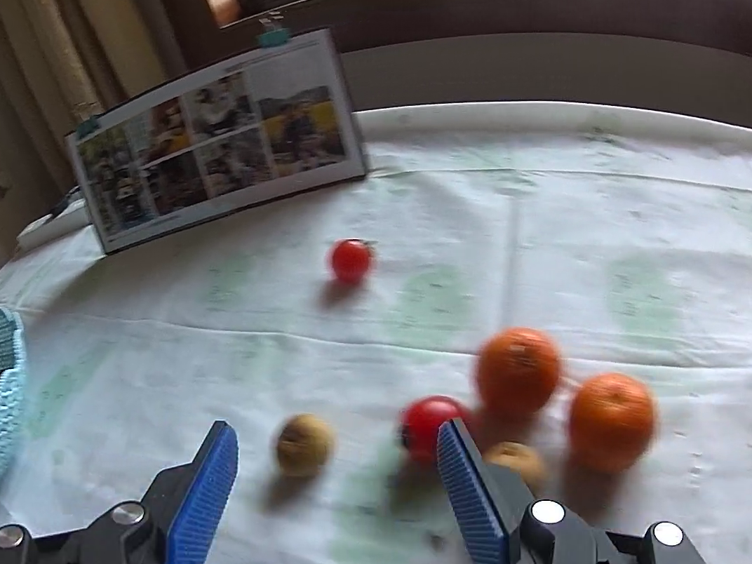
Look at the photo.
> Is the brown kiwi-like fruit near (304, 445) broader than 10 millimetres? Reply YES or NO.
YES.
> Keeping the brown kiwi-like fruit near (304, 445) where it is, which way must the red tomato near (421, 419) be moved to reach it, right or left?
Left.
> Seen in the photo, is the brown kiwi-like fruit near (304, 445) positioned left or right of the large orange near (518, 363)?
Left.
